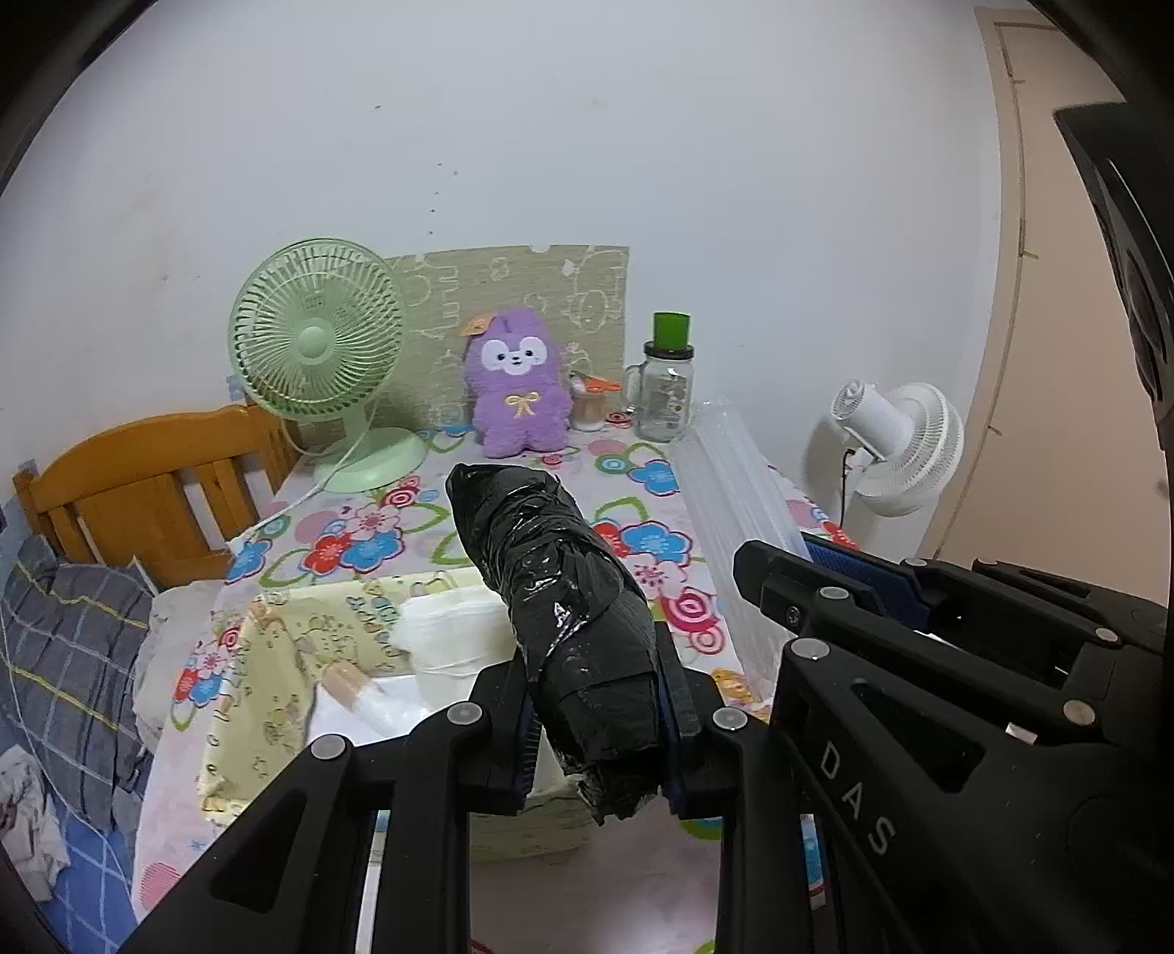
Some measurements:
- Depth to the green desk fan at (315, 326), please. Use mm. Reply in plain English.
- The green desk fan at (315, 326) lies at roughly 380 mm from the camera.
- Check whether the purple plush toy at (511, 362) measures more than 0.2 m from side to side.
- No.
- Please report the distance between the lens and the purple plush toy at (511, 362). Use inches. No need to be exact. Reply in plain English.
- The purple plush toy at (511, 362) lies at roughly 23 in from the camera.
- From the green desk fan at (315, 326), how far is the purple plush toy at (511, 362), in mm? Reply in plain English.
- The 3D distance between the green desk fan at (315, 326) and the purple plush toy at (511, 362) comes to 278 mm.
